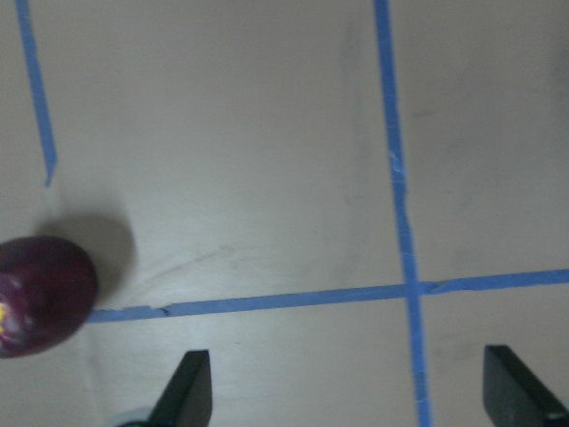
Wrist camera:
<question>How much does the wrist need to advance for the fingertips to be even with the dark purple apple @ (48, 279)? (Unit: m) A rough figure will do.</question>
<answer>Estimated 0.13 m.</answer>
